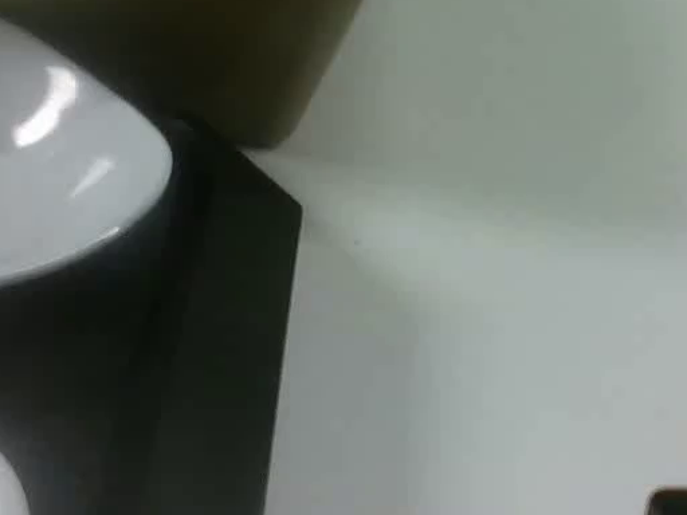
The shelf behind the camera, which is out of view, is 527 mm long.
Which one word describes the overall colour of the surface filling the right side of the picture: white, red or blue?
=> White
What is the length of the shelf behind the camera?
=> The shelf is 527 mm long.
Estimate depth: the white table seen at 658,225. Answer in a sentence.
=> The range from the camera to the white table seen at 658,225 is 17.9 inches.
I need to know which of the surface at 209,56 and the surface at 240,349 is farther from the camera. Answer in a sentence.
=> Of the pair the surface at 209,56 and the surface at 240,349, the one farther out is the surface at 209,56.
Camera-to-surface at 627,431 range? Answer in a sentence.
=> The picture puts the surface at 627,431 at a depth of 14.1 inches.
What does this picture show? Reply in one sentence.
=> A blurry close-up shows a pale surface with a black, straight-edged object and a glossy white rounded shape on the left, and an olive-brown object at the top.
